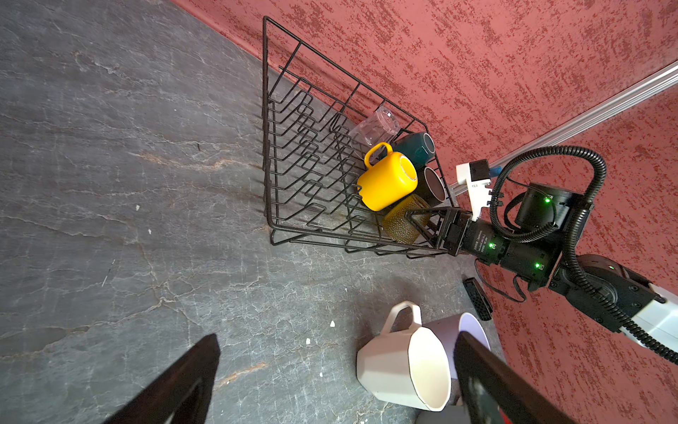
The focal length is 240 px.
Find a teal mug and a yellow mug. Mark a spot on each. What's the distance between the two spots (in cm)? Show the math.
Teal mug: at (415, 145), depth ≈ 52.6 cm
Yellow mug: at (387, 183), depth ≈ 44.3 cm
Difference across the image ≈ 11.9 cm
Depth difference = 52.6 - 44.3 = 8.3 cm
Distance = sqrt(difference across the image^2 + depth difference^2) = sqrt(11.9^2 + 8.3^2) = 14.5 cm
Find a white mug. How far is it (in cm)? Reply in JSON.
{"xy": [403, 365], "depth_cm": 28.8}
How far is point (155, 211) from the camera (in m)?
0.278
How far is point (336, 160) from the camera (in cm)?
52.9
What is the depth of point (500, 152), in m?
0.816
